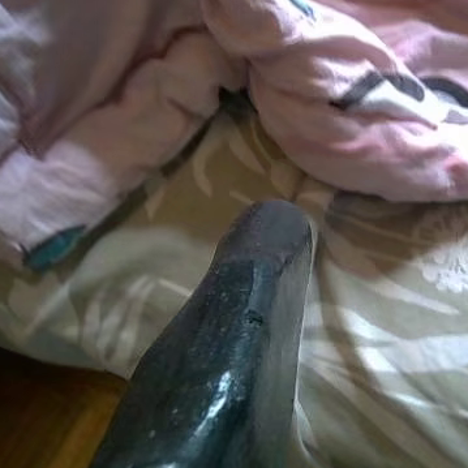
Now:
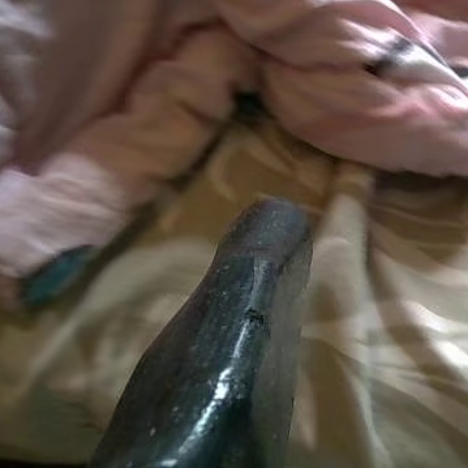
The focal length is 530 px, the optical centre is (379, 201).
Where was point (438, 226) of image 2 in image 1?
[387, 242]
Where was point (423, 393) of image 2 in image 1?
[344, 385]
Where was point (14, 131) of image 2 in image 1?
[19, 124]
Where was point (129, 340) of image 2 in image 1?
[113, 306]
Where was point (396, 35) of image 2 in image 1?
[368, 69]
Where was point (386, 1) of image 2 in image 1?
[363, 34]
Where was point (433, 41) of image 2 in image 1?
[418, 54]
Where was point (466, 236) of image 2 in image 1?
[412, 252]
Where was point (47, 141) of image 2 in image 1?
[49, 130]
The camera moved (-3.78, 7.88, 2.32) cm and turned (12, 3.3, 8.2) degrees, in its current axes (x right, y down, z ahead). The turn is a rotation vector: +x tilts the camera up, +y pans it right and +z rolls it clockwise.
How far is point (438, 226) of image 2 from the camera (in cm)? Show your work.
Same point in image 1: (387, 242)
Lens distortion: small
Corrected for the turn = (387, 242) rotated by (-12, -3.3, -8.2) degrees = (370, 357)
Disparity in y = 357 - 226 = 131 px
Pixels from centre = 357 - 201 = 156 px
Depth = (focal length · move down - pixels from centre · move ahead) / disparity = (530 · 7.88 - 156 · 2.32) / 131 = (4176.4 - 361.92) / 131 = 3814.48 / 131 = 29.1 cm
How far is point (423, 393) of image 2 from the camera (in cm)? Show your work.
Same point in image 1: (344, 385)
Lens distortion: small
Corrected for the turn = (344, 385) rotated by (-12, -3.3, -8.2) degrees = (346, 528)
Disparity in y = 528 - 393 = 135 px
Pixels from centre = 528 - 201 = 327 px
Depth = (focal length · move down - pixels from centre · move ahead) / disparity = (530 · 7.88 - 327 · 2.32) / 135 = (4176.4 - 758.64) / 135 = 3417.76 / 135 = 25.3 cm
